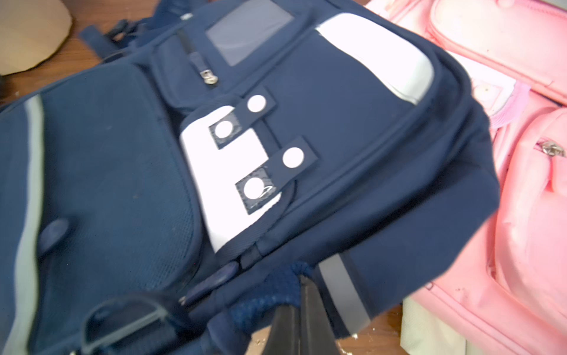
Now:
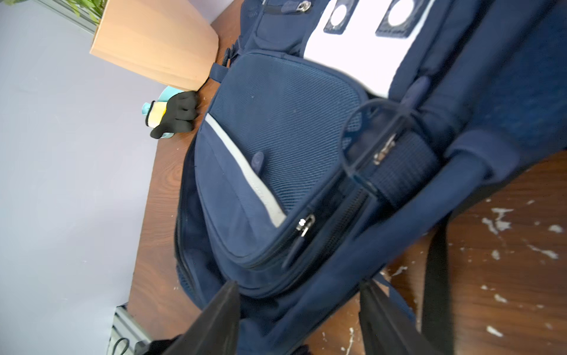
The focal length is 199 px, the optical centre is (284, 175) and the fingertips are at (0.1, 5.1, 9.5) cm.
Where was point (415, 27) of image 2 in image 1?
[257, 211]
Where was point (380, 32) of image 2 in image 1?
[237, 188]
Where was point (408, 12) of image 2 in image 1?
[257, 196]
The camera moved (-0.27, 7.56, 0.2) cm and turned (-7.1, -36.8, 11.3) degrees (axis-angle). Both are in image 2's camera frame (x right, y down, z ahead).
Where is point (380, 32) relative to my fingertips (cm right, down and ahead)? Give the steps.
Match in image 1: (237, 188)
Lens distortion: small, but non-square pixels can throw off triangulation
Depth by eye ~ 12.9 cm
Right of the camera ~ 6.3 cm
Down from the camera ~ -8.7 cm
From the fingertips = (right, down, depth) - fingertips = (6.3, -8.7, 12.9) - (0.1, 5.1, 9.5) = (6.2, -13.8, 3.4) cm
Between the fingers? no
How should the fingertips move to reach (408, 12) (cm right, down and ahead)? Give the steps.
Match in image 1: (257, 196)
Lens distortion: small, but non-square pixels can throw off triangulation
Depth by eye ~ 11.8 cm
Right of the camera ~ 7.4 cm
Down from the camera ~ -9.1 cm
From the fingertips = (right, down, depth) - fingertips = (7.4, -9.1, 11.8) - (0.1, 5.1, 9.5) = (7.3, -14.2, 2.3) cm
Between the fingers? no
